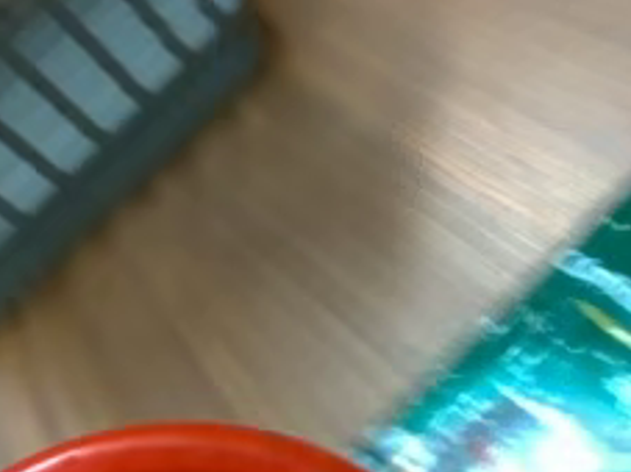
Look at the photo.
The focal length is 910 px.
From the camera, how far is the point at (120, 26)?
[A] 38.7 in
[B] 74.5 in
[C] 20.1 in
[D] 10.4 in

C

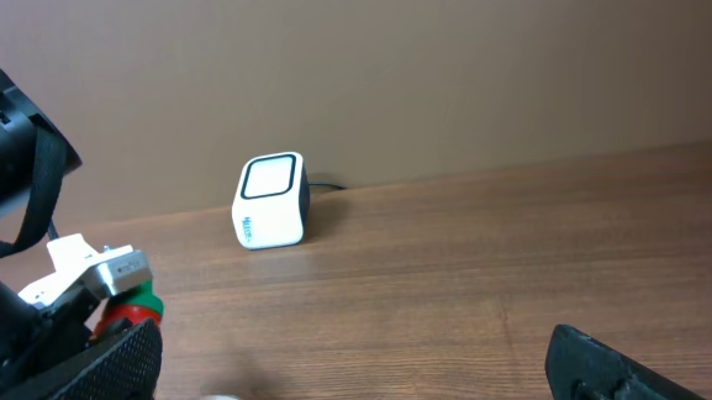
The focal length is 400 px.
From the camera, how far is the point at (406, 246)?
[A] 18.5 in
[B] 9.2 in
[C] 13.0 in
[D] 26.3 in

A

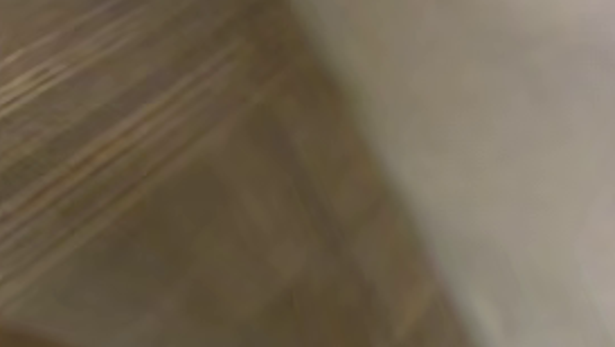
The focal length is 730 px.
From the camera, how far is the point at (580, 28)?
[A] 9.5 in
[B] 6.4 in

A

